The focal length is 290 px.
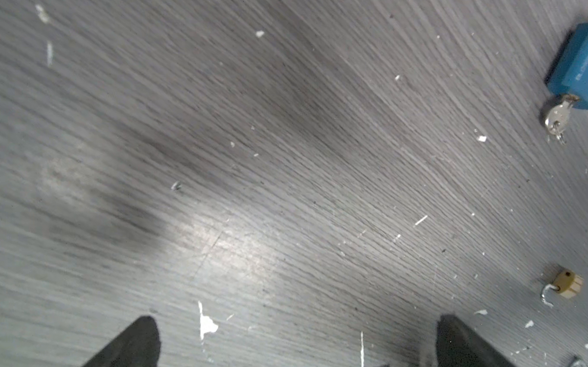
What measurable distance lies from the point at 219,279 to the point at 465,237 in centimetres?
15.8

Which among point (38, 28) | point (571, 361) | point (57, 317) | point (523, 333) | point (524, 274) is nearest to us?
point (38, 28)

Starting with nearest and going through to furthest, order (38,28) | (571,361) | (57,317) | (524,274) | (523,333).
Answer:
(38,28), (57,317), (524,274), (523,333), (571,361)

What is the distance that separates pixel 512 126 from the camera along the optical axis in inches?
6.90

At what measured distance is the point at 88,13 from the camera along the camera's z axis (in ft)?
0.298

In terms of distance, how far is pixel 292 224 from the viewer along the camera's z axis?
0.468ft

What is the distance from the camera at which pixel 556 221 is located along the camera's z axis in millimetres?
225

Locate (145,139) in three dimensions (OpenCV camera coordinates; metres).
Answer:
(-0.056, -0.016, 0.108)

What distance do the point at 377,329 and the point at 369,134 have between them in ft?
0.399

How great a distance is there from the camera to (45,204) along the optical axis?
104 mm

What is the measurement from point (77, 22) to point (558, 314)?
15.79 inches

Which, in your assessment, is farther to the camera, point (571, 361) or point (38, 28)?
point (571, 361)

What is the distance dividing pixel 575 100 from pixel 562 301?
0.192 metres

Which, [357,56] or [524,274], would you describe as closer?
[357,56]

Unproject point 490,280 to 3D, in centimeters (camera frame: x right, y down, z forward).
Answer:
(14.6, 6.7, 21.8)

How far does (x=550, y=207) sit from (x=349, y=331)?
6.90 inches

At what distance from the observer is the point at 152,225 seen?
0.120 metres

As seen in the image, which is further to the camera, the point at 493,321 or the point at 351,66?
the point at 493,321

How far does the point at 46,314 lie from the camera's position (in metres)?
0.117

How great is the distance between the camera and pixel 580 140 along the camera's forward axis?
8.04 inches

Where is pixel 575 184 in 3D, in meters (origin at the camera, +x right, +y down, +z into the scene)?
(0.213, 0.000, 0.219)

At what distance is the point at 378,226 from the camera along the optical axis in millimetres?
163

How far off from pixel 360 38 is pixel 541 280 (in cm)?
25.2
